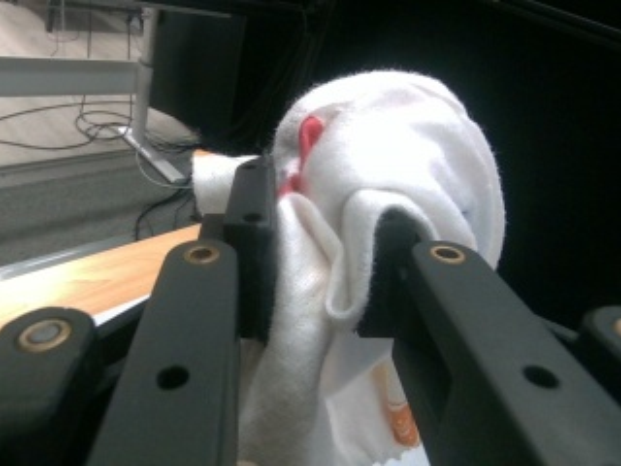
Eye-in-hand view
Which would the camera see as farther away: the surface at x=596, y=358 or the surface at x=253, y=20?
Options: the surface at x=253, y=20 | the surface at x=596, y=358
the surface at x=253, y=20
The surface at x=103, y=311 and the surface at x=352, y=305: which one is nearer to the camera?
Options: the surface at x=103, y=311 | the surface at x=352, y=305
the surface at x=352, y=305
Which is further off, the surface at x=422, y=22 or the surface at x=433, y=243?
Options: the surface at x=433, y=243 | the surface at x=422, y=22
the surface at x=422, y=22
